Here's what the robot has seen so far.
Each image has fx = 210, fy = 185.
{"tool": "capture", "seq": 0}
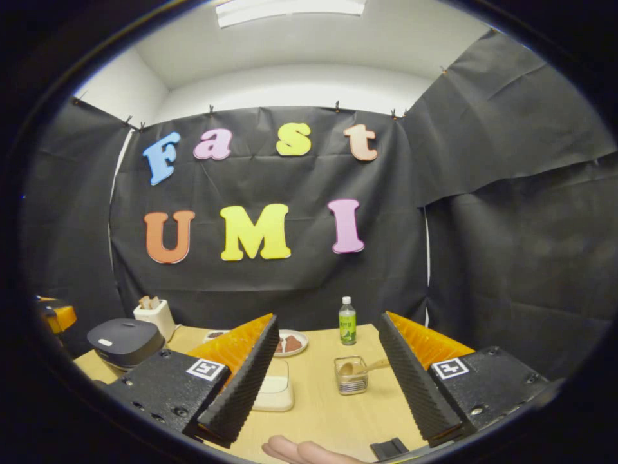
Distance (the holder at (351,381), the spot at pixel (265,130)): 1295 mm
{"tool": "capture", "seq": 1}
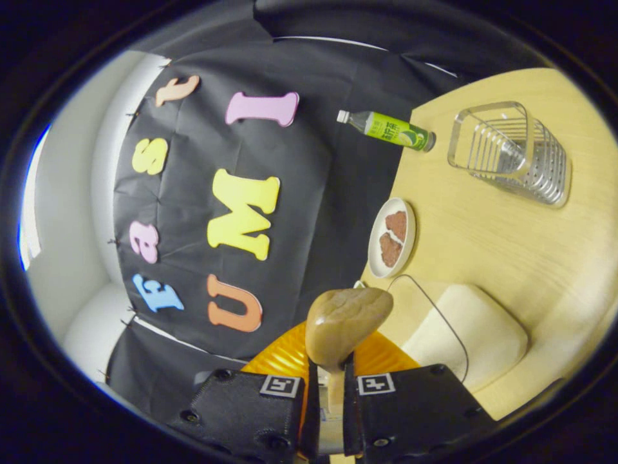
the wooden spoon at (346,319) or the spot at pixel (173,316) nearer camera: The wooden spoon at (346,319)
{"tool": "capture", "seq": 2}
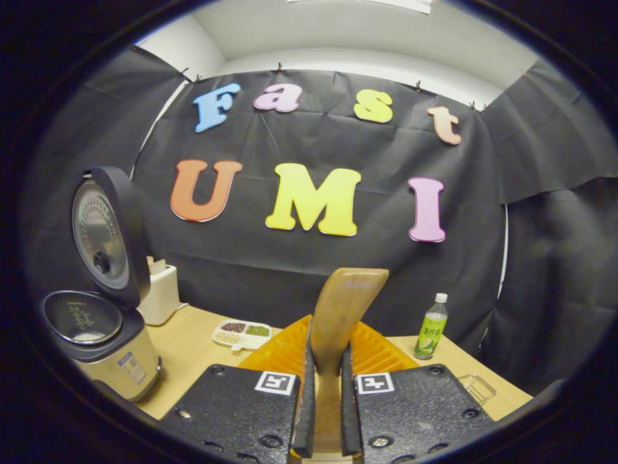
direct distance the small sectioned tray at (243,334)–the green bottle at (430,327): 492 mm
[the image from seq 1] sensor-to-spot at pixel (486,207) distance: 191 mm
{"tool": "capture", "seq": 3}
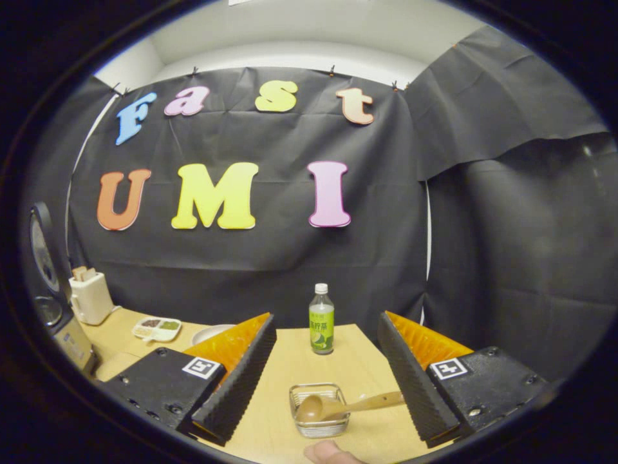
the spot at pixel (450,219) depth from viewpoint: 663 mm
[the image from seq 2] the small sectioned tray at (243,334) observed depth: 484 mm
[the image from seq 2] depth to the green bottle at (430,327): 391 mm
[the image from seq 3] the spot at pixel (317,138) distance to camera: 813 mm
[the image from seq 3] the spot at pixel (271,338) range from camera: 127 mm
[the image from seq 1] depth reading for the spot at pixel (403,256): 374 mm
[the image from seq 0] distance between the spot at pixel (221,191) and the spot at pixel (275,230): 369 mm
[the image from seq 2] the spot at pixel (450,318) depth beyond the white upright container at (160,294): 229 mm
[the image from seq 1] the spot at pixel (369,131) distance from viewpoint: 347 mm
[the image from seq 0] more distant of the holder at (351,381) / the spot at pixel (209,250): The spot at pixel (209,250)
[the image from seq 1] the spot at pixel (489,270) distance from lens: 169 mm
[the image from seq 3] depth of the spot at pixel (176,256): 685 mm
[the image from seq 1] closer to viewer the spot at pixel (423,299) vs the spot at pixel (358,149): The spot at pixel (423,299)
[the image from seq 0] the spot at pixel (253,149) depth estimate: 1025 mm
